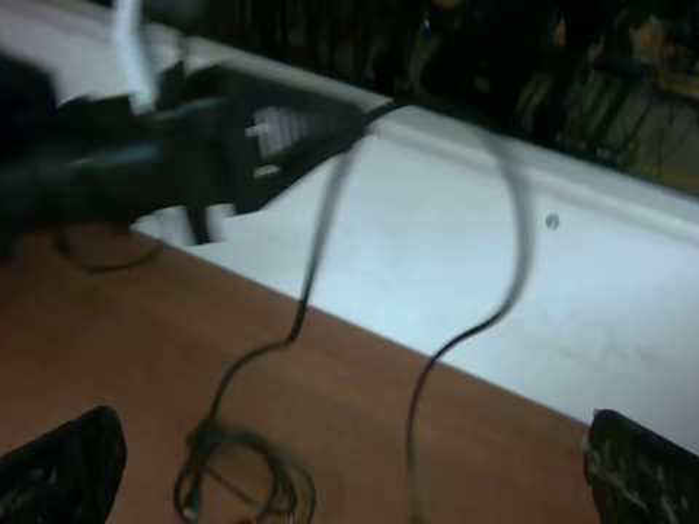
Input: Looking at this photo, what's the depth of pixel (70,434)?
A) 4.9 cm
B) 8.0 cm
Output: B
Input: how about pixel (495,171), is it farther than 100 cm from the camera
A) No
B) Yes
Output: A
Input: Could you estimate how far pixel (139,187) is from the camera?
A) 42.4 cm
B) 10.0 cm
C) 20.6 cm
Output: C
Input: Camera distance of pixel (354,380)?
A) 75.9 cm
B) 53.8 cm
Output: A
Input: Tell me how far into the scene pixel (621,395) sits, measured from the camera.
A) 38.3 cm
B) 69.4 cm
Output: B
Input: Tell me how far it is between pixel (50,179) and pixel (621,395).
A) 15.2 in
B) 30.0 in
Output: B
